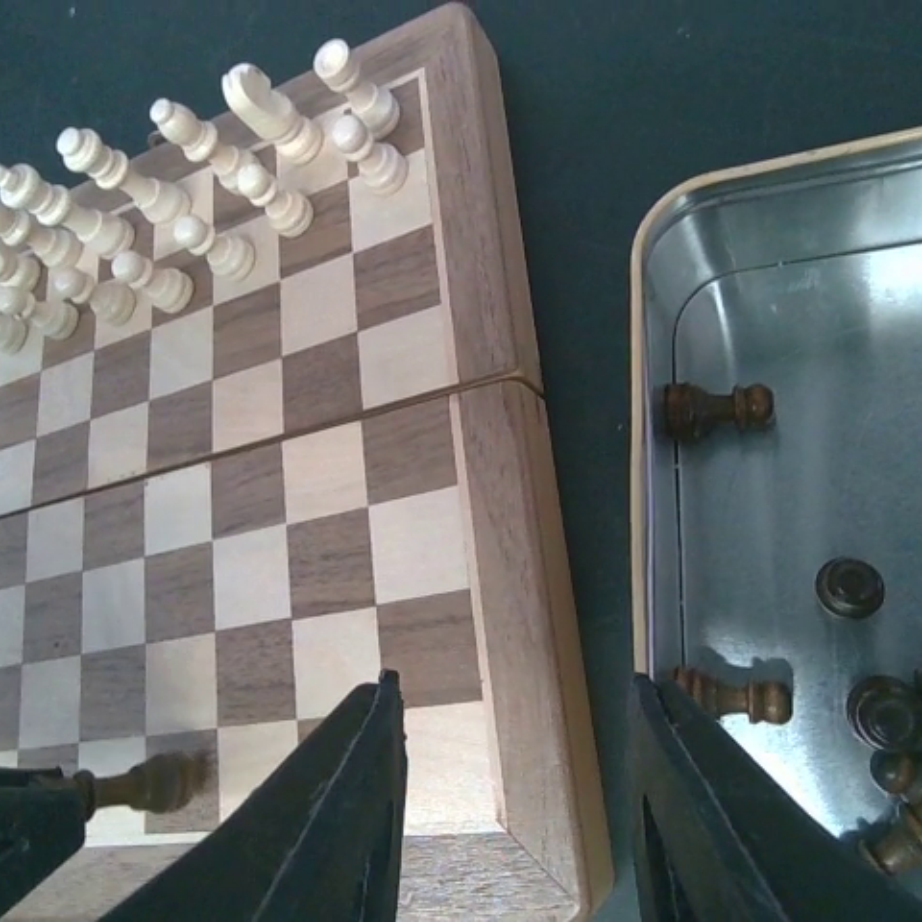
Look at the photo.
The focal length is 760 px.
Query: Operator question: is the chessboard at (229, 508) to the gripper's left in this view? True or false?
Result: true
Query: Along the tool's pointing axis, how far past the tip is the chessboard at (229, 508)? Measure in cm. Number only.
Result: 14.6
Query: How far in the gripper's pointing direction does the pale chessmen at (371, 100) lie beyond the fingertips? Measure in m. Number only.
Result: 0.207
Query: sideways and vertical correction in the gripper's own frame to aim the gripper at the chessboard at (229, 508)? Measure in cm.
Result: 9.4 to the left / 5.1 down
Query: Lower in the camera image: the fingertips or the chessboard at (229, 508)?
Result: the fingertips
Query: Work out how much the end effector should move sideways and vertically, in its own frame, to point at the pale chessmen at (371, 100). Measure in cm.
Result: 4.8 to the left / 7.1 up
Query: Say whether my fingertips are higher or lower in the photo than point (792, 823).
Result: higher
